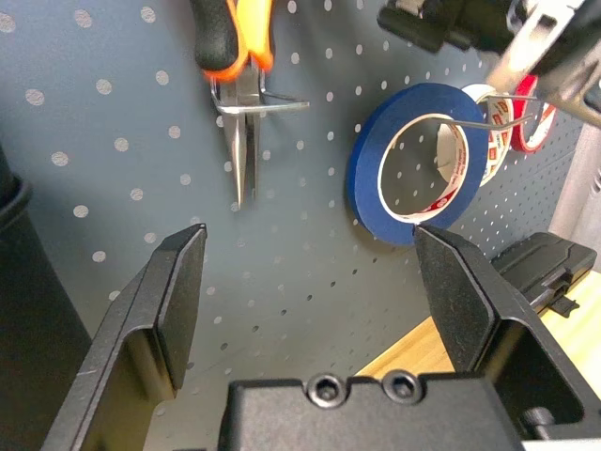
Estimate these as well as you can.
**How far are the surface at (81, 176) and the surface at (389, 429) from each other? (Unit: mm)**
roughly 162 millimetres

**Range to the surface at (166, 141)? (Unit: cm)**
Around 17.9 centimetres.

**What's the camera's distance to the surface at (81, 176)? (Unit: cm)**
About 16.2 centimetres from the camera.

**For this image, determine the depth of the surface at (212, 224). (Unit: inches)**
Close to 8.4 inches.

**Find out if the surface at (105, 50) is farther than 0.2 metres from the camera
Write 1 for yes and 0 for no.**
0

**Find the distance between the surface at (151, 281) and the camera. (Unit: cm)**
Maybe 8.9 centimetres.

